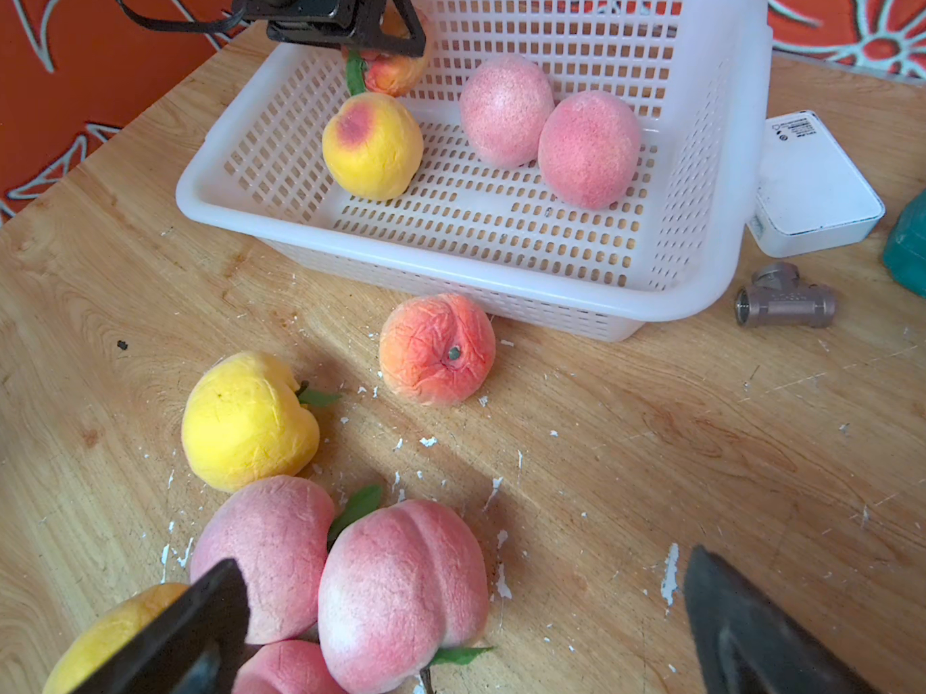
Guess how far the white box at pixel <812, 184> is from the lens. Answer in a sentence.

Seen from the camera, the white box at pixel <812, 184> lies at a depth of 12.3 inches.

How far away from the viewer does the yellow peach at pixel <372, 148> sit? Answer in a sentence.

From the lens, the yellow peach at pixel <372, 148> is about 14.1 inches away.

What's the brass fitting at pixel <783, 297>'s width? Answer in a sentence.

The true width of the brass fitting at pixel <783, 297> is 1.5 inches.

